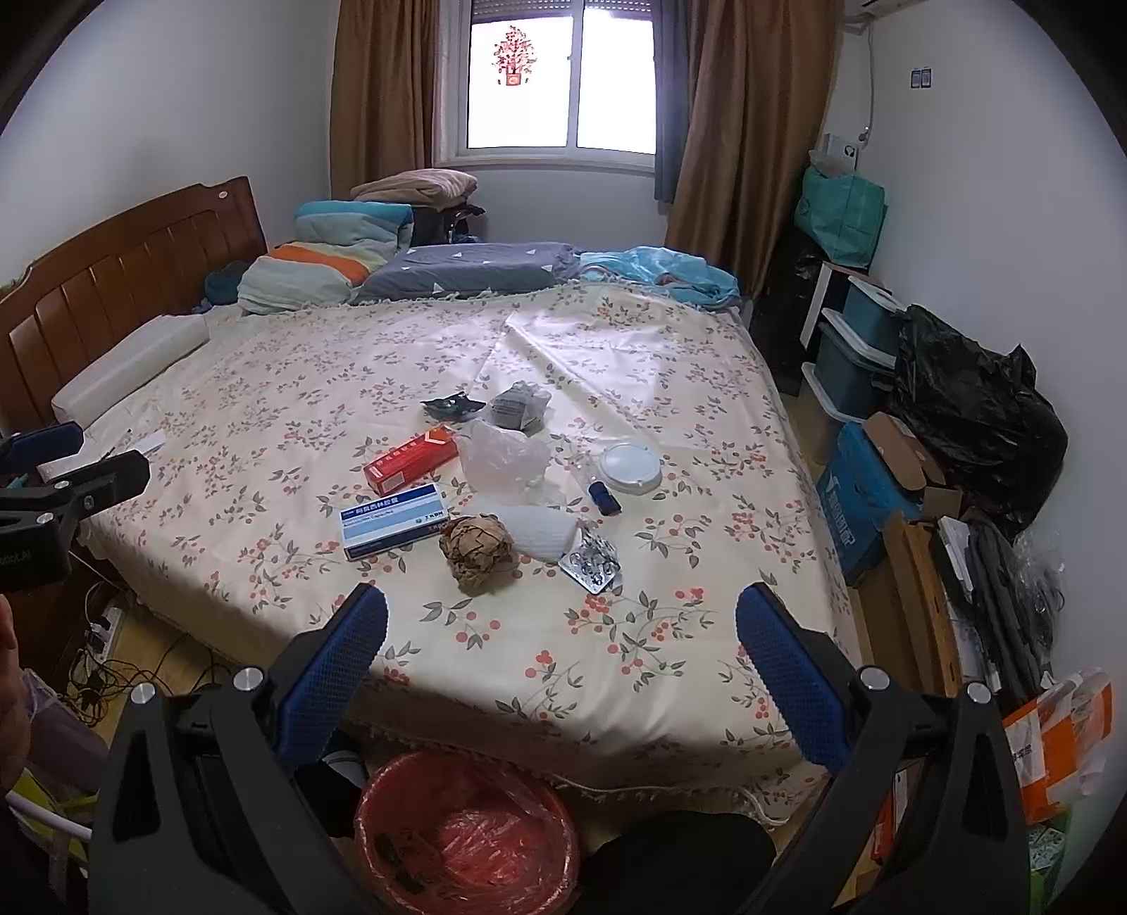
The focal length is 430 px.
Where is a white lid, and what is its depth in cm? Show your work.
Location: (632, 468)
Edges: (599, 468), (661, 468)
Span in pixels = 661 − 599 = 62 px
Actual span ≈ 8.2 cm
Depth = focal length × actual span ÷ span in pixels = 430 × 8.2 ÷ 62 = 56.9 cm
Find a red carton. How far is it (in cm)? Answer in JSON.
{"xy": [396, 468], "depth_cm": 54.0}
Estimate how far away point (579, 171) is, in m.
1.865
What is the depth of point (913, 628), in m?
0.638
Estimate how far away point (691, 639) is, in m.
0.397
